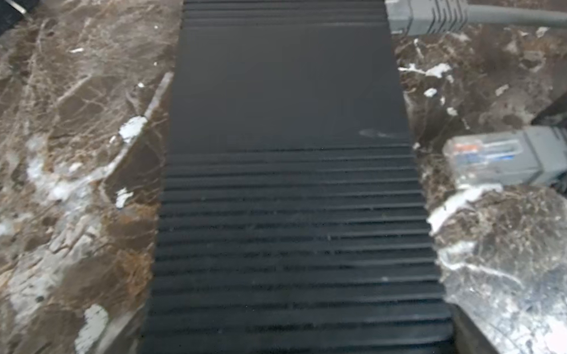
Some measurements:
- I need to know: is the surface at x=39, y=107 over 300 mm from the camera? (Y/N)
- N
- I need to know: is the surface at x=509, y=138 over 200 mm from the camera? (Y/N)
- N
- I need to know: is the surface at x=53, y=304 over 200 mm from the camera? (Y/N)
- N
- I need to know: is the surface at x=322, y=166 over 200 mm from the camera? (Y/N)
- N
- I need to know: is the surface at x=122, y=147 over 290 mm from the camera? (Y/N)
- N
